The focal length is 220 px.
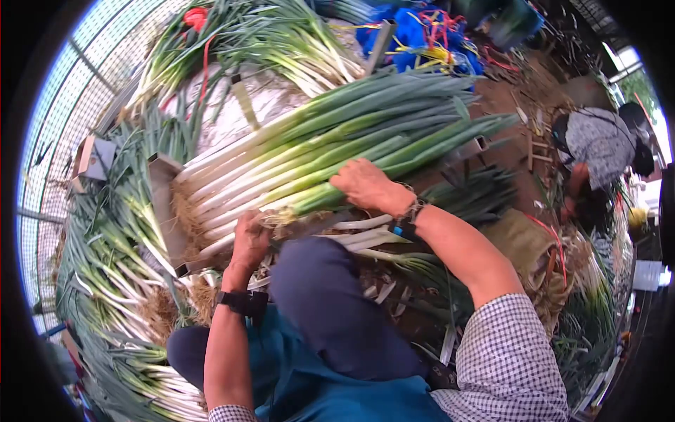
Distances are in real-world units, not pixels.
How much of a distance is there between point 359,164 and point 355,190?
0.065m

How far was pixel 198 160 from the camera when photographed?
1.607 ft

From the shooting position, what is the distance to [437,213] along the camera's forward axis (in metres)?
0.325

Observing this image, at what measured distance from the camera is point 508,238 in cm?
66.0

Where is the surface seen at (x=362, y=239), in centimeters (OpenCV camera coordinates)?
(4.3, 6.3, 64.2)

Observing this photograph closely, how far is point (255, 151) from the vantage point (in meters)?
0.509

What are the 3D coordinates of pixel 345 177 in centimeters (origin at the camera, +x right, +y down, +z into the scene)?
(-0.4, -8.0, 42.2)

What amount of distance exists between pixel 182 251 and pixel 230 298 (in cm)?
18.6

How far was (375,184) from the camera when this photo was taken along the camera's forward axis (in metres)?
0.392

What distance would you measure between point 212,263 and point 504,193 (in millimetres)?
1187

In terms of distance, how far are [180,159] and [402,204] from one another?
0.812 meters

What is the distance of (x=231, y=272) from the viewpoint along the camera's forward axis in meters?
0.334

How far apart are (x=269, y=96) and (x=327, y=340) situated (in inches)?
34.20

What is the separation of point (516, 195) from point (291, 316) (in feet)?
3.839

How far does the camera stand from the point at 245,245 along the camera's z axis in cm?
36.6

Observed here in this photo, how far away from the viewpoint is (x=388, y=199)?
0.371 m

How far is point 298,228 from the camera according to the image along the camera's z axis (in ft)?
1.680

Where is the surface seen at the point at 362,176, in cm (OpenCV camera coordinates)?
(2.8, -7.9, 40.7)
